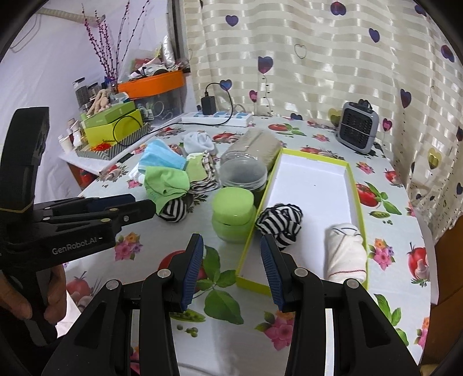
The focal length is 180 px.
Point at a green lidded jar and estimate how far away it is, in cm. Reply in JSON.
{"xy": [232, 213], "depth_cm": 19.9}
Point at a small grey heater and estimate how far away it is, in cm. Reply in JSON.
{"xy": [358, 127], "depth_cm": 36.9}
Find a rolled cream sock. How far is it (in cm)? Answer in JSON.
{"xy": [345, 254], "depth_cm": 15.6}
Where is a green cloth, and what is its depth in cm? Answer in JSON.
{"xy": [166, 181], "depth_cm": 29.6}
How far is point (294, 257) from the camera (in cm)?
20.8
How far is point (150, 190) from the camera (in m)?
0.270
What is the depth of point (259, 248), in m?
0.223
